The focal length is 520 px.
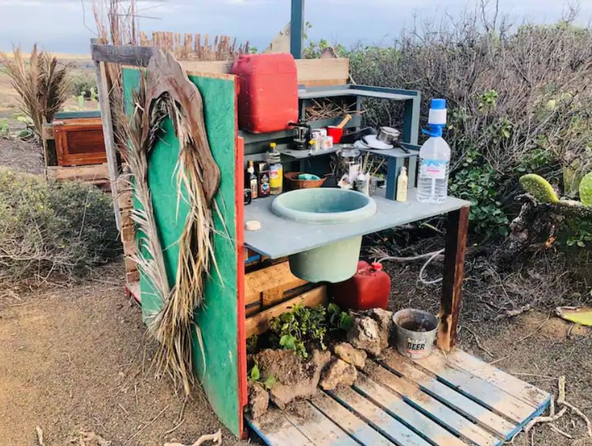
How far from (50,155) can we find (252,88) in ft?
9.95

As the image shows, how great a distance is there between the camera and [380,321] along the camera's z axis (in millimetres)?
3199

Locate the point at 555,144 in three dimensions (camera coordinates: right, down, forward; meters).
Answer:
(2.13, -0.65, 4.28)

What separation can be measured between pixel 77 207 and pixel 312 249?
2707mm

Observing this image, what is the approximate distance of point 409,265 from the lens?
14.9 ft

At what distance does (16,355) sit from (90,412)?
831 millimetres

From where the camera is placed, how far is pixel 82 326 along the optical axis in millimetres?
3596

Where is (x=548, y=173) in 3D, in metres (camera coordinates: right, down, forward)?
(2.05, -0.40, 4.23)

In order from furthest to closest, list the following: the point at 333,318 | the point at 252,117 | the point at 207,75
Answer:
1. the point at 333,318
2. the point at 252,117
3. the point at 207,75

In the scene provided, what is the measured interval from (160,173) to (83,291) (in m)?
1.86

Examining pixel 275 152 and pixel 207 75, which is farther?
pixel 275 152

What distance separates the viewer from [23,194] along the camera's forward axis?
14.2 ft

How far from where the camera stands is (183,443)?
2539mm

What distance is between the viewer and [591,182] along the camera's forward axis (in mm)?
3465

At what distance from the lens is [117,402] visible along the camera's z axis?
2844 mm

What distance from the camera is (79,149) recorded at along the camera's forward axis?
4.93m

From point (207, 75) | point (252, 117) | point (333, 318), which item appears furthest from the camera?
point (333, 318)

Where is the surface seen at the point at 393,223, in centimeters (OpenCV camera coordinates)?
(48, 0, 260)

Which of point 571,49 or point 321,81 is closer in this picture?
point 321,81

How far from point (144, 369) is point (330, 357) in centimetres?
112

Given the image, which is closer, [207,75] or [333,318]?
[207,75]

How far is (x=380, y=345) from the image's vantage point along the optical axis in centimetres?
317

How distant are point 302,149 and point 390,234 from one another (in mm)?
2077
